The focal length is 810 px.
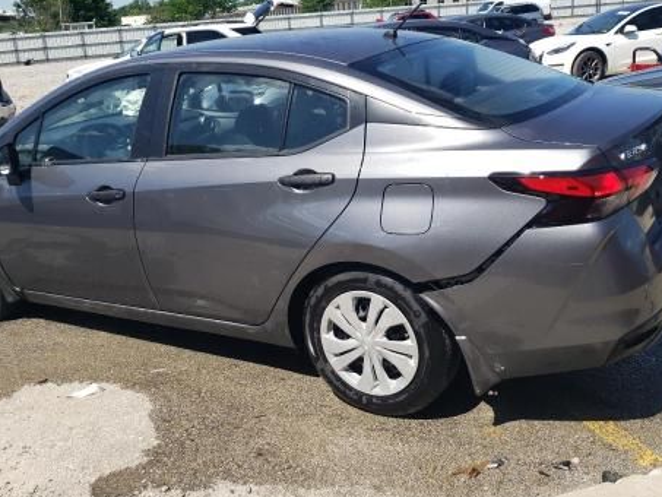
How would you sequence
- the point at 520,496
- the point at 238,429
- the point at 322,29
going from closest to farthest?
the point at 520,496 < the point at 238,429 < the point at 322,29

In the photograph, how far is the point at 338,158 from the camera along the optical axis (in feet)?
11.0

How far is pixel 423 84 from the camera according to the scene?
3.45 metres

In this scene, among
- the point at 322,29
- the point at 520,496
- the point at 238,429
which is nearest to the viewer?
the point at 520,496

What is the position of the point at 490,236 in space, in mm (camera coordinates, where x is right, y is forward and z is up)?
(593, 3008, 47)

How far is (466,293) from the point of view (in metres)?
3.10

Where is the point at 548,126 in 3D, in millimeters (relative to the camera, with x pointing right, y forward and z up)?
(865, 3199, 485)

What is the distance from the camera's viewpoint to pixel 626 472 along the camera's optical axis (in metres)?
3.03

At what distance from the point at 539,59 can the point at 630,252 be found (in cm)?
1365

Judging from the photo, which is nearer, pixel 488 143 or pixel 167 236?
pixel 488 143

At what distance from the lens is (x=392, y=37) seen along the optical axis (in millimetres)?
4037

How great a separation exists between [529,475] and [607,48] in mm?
13995

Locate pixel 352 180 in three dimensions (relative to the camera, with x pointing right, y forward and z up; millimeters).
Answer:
(89, 3274, 277)

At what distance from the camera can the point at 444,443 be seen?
332 cm

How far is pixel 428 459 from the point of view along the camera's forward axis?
3218 mm

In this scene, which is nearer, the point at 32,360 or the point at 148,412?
the point at 148,412

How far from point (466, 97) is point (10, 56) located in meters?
39.3

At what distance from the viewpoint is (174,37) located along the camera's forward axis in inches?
641

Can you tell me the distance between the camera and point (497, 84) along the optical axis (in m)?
3.68

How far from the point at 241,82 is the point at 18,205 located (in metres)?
1.58

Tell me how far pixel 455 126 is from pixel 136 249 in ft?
5.63

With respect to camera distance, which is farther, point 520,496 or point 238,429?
point 238,429

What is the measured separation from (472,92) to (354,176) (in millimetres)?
678
